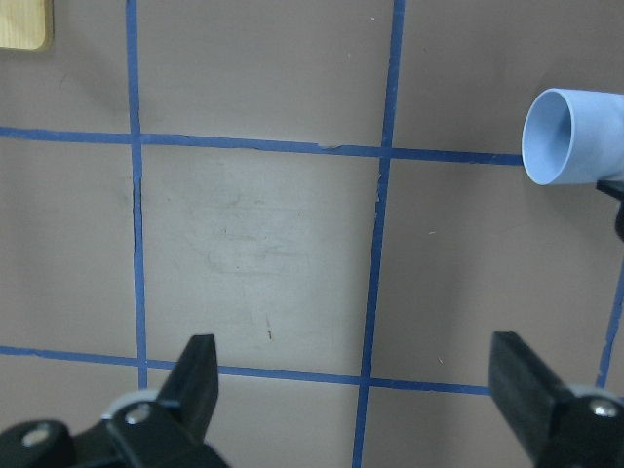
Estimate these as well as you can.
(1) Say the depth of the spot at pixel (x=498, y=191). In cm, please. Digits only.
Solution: 43.0
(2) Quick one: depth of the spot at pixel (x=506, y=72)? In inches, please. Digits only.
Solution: 16.0
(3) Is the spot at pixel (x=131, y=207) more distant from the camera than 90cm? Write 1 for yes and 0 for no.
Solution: 0
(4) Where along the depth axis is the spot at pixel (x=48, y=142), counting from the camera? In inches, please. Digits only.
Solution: 17.5
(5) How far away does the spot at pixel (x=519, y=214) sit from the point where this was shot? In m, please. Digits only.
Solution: 0.433
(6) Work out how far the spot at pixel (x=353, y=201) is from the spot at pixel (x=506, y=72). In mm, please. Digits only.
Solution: 178
